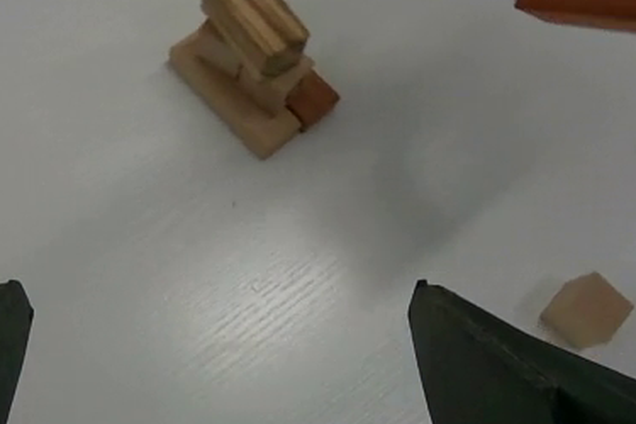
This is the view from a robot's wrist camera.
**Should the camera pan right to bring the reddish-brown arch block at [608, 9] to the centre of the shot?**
Yes

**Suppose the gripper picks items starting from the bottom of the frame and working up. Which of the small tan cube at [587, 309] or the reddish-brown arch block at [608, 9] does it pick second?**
The reddish-brown arch block

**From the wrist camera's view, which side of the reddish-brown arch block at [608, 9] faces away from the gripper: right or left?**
Right

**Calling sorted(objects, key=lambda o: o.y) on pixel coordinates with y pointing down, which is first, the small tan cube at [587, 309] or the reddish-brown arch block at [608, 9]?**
The reddish-brown arch block

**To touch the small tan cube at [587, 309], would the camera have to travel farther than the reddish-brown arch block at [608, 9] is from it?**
Yes

